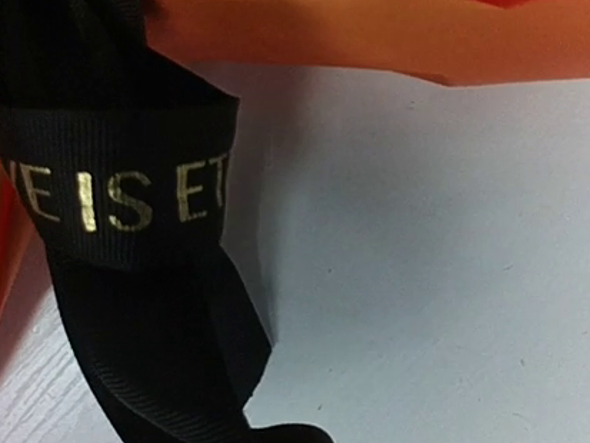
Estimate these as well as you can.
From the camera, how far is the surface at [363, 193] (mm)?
172 millimeters, roughly.
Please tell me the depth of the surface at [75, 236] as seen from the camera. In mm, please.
That's 85 millimeters.
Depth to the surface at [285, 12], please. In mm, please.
That's 96 millimeters.
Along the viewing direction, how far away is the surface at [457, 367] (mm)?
185 millimeters from the camera.
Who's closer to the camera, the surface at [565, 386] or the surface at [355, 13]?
The surface at [355, 13], it seems.
